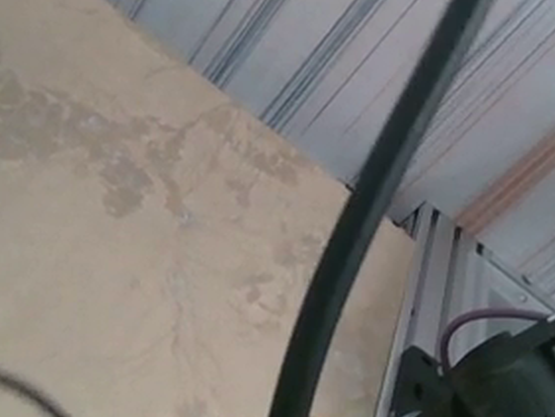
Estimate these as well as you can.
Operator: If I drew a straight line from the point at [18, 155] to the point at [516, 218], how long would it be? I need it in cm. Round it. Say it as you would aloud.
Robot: fifty centimetres
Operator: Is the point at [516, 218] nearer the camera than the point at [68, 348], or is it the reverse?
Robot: the point at [68, 348]
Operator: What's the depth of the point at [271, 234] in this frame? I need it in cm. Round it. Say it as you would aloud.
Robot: sixty-three centimetres
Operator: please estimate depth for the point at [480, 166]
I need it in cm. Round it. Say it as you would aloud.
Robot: seventy-seven centimetres
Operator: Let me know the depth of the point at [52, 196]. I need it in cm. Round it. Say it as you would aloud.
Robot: fifty-two centimetres
